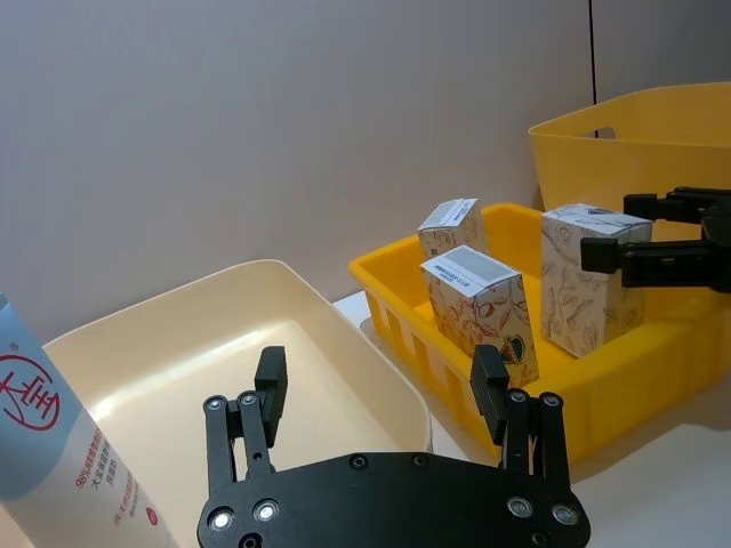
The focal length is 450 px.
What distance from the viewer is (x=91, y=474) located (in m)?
0.206

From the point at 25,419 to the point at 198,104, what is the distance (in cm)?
30.4

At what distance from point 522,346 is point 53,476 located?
0.246m

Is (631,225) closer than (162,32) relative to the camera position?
Yes

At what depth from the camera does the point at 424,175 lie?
50.8cm

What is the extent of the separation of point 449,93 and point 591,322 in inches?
11.95

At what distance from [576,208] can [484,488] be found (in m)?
0.244

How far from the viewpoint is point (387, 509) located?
0.114 m

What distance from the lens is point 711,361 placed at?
0.260m

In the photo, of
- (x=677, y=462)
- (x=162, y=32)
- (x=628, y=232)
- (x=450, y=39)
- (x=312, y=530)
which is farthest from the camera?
(x=450, y=39)

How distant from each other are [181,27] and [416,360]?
0.338 m

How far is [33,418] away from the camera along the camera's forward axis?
0.191 m

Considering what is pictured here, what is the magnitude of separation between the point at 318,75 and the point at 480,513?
0.413 m

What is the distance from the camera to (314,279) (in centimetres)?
50.1

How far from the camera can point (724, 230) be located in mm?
213

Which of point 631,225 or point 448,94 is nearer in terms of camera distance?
point 631,225

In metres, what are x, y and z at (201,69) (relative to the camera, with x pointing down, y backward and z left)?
(-0.183, -0.393, 0.143)

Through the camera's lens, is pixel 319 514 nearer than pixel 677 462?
Yes

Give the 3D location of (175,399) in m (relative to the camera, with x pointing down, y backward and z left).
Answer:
(0.113, -0.411, 0.174)

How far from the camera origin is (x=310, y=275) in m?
0.498

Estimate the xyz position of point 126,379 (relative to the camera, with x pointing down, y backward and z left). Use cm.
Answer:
(10.1, -43.4, 23.2)

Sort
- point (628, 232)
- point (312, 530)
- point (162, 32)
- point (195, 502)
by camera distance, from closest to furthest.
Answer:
point (312, 530)
point (628, 232)
point (195, 502)
point (162, 32)

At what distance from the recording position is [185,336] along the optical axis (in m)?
0.449
